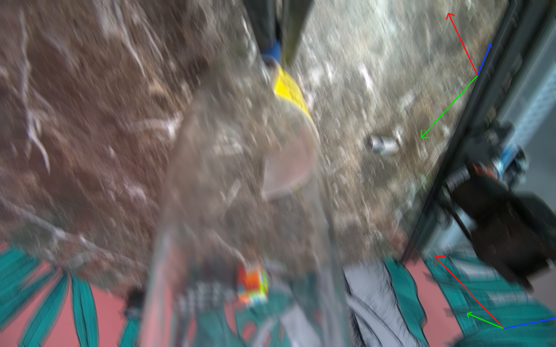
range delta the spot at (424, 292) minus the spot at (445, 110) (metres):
0.237
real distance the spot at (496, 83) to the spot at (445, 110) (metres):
0.060
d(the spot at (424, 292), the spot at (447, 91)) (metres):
0.488
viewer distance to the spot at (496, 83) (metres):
0.243
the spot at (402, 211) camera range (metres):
0.392
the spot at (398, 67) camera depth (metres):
0.217
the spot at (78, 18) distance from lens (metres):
0.159
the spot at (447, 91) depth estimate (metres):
0.242
